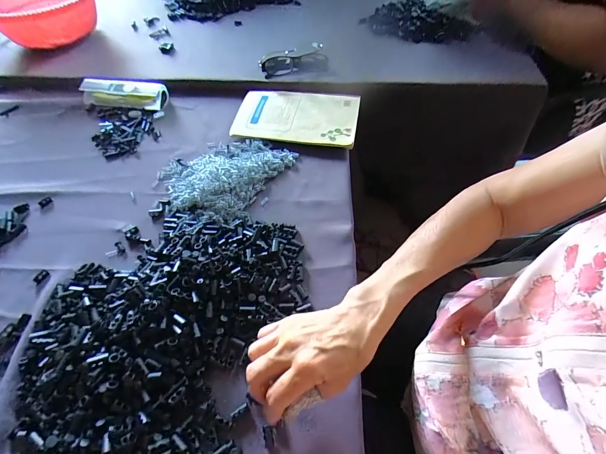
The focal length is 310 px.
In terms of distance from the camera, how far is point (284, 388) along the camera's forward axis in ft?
0.822

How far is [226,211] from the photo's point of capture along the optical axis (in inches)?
17.40

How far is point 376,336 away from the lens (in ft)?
0.916

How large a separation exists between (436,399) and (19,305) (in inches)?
19.30

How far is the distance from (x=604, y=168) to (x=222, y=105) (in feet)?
1.813

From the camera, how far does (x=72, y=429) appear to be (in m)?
0.287

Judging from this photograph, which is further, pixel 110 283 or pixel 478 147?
pixel 478 147

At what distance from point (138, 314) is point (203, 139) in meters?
0.327

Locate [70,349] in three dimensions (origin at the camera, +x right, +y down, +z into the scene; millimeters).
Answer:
(-232, 123, 314)

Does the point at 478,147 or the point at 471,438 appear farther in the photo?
the point at 478,147

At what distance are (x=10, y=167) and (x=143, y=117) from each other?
0.754ft

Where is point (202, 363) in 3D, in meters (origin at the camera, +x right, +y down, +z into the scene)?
(-0.104, 0.141, 0.324)

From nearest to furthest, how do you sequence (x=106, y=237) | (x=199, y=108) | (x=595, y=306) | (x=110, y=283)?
(x=595, y=306) → (x=110, y=283) → (x=106, y=237) → (x=199, y=108)

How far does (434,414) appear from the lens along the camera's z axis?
314 mm

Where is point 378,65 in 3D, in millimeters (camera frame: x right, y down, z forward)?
(205, -440, 855)

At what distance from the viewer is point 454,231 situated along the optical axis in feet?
1.086

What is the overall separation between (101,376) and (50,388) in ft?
0.159

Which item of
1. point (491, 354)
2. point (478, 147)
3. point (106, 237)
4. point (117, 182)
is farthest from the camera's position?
point (478, 147)

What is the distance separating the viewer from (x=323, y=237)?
0.426m

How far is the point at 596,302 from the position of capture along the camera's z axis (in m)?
0.208

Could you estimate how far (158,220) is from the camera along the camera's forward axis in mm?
446

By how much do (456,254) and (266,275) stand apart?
21.3 cm
